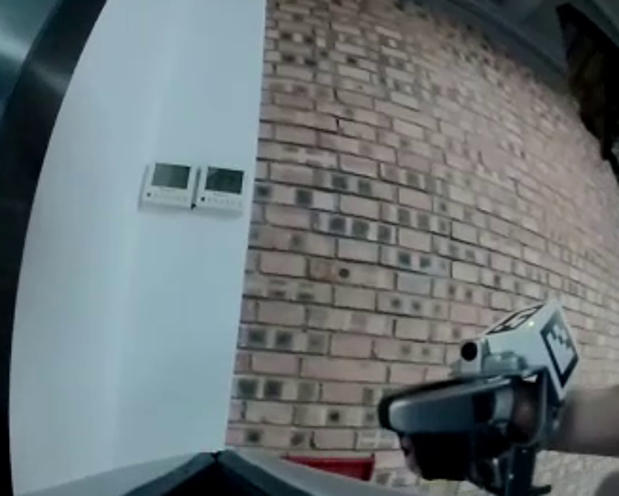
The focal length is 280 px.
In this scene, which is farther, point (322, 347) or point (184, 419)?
point (322, 347)

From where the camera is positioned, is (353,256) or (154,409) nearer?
(154,409)

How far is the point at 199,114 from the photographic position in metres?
0.541

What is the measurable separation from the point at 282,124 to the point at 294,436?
0.822 metres

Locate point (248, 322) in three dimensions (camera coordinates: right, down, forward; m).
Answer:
(-0.136, 0.172, 0.639)

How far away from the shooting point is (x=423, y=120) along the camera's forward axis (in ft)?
3.222

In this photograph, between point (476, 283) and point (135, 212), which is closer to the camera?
point (135, 212)

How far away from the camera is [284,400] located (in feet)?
2.037

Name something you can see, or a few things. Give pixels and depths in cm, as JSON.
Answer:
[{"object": "white pillar", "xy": [133, 334], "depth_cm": 39.7}, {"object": "brick wall", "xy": [426, 218], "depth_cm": 87.7}]

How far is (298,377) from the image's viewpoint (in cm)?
64.5

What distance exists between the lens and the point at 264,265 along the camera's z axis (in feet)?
2.246

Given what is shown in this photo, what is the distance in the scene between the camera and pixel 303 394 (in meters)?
0.639

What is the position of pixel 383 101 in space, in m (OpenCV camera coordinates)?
(0.250, -0.470, 0.946)

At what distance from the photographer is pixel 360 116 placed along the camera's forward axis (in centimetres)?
89.6

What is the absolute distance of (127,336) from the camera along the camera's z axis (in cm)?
39.2

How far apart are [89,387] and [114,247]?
0.217 m

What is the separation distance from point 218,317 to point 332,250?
0.374 meters

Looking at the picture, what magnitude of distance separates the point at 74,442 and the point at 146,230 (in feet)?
1.177
